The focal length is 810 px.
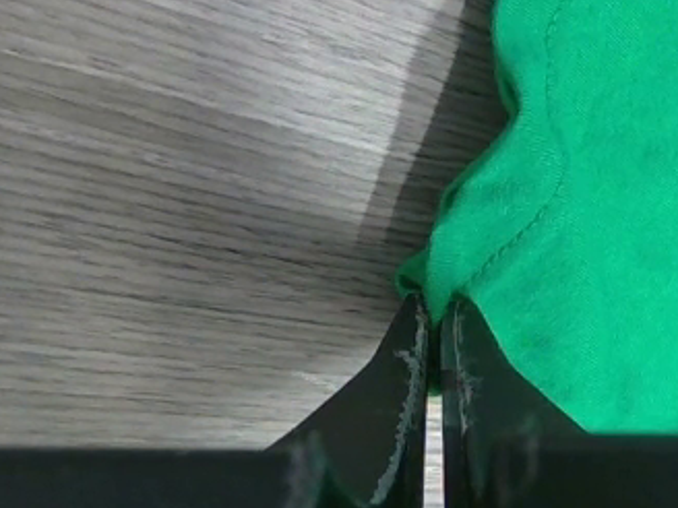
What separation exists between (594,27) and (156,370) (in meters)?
0.097

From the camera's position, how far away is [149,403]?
0.140 meters

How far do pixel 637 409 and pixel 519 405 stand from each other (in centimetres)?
10.0

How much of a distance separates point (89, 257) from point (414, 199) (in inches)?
2.11

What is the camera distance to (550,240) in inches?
6.02

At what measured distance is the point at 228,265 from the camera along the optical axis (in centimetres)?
13.6

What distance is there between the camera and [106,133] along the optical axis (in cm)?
12.2

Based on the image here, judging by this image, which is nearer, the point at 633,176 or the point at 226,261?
the point at 226,261

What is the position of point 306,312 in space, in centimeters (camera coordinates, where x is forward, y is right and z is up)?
(14.4, -0.5, -1.0)

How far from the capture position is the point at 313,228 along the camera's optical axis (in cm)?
13.9

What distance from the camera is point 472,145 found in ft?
0.472

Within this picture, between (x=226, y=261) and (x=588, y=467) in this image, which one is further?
(x=226, y=261)

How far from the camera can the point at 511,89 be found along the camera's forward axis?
13.9 centimetres

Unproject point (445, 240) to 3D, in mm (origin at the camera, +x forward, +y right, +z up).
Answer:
(143, 19, 2)

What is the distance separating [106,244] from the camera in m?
0.128

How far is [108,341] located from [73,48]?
1.78 inches

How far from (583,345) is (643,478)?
0.138 meters

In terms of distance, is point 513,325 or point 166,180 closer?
point 166,180

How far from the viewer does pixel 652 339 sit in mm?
174

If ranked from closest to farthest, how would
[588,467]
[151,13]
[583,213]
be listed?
[588,467], [151,13], [583,213]

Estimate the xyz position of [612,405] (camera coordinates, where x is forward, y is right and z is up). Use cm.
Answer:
(17.5, 6.1, -3.4)

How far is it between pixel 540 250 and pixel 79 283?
0.081 metres

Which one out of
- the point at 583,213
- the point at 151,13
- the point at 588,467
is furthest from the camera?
the point at 583,213
